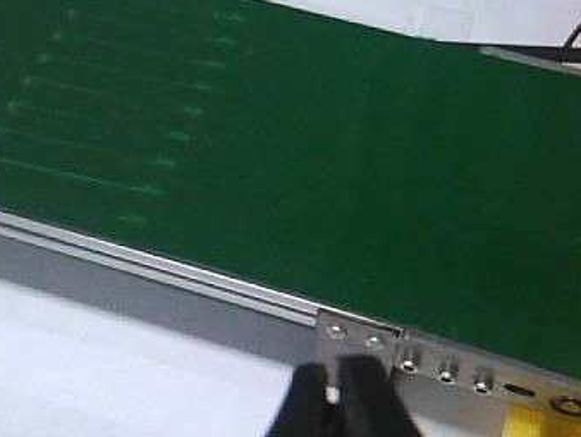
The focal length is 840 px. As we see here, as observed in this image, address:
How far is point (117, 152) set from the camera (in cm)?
36.3

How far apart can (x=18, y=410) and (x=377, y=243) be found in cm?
17.3

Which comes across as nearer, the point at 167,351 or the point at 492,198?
the point at 492,198

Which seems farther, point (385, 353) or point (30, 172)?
point (30, 172)

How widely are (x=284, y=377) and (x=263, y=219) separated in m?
0.082

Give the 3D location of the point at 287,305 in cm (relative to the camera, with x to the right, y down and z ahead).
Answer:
(-0.1, 3.4, 33.3)

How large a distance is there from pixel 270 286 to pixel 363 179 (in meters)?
0.063

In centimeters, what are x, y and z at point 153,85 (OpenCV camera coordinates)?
(-6.1, -6.0, 38.2)

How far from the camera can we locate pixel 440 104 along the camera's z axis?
378 mm

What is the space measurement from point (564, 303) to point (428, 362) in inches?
2.30

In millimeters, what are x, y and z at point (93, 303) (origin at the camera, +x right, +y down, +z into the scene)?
(-92, 40, 404)

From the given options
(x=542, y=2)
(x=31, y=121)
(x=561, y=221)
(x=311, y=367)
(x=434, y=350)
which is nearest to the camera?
(x=311, y=367)

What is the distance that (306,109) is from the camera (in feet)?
1.234

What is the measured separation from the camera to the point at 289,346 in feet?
1.293

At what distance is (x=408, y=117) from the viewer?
374mm

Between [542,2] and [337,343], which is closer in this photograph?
[337,343]

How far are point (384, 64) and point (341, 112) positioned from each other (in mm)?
35

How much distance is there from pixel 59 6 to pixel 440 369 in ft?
0.802

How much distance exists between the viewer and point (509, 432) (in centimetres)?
34.2

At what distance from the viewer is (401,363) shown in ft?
1.075

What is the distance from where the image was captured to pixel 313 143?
0.367m

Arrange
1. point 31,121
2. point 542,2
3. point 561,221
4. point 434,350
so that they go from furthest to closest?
point 542,2 > point 31,121 > point 561,221 > point 434,350

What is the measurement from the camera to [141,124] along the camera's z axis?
370 mm
